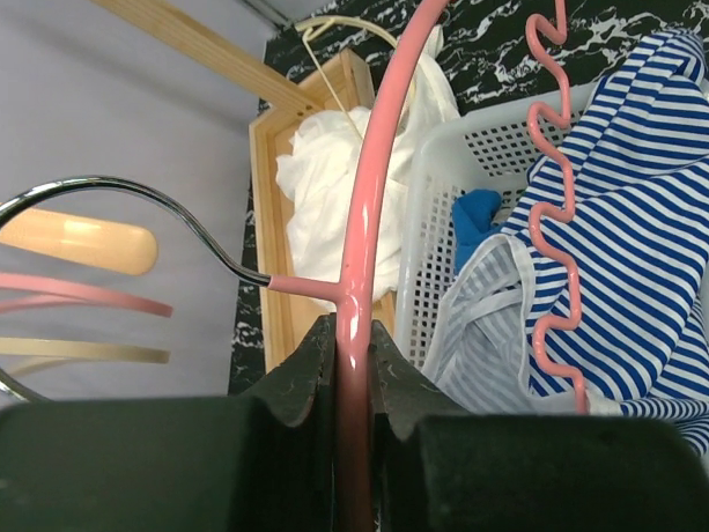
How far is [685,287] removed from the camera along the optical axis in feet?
0.887

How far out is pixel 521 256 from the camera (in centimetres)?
32.6

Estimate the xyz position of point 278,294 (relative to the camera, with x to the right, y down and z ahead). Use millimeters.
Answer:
(-119, 44, 705)

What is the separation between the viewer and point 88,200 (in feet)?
2.098

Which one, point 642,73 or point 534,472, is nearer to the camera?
point 534,472

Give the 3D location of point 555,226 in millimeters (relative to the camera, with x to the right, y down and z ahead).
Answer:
(150, -30, 332)

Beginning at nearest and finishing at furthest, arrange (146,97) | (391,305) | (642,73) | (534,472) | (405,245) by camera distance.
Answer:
1. (534,472)
2. (642,73)
3. (405,245)
4. (391,305)
5. (146,97)

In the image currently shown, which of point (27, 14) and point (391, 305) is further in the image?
point (27, 14)

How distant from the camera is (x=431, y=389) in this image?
0.286ft

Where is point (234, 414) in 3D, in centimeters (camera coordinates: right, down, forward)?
(-1.0, 1.2, 3.7)

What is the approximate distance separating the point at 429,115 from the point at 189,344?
51.8 centimetres

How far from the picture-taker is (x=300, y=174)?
615mm

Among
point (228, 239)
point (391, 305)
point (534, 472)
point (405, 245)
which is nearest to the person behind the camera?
point (534, 472)

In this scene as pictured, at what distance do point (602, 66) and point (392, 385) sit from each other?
20.70 inches

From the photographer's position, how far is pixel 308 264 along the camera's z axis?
0.593 m

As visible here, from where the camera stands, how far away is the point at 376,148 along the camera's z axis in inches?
5.13

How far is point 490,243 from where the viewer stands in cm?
34.7

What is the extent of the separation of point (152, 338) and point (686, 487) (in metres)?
0.752

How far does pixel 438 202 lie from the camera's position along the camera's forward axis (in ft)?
1.620

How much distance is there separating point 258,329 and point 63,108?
0.428 meters

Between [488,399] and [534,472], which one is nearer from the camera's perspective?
[534,472]

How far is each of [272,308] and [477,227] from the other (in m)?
0.350

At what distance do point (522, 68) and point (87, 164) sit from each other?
598mm
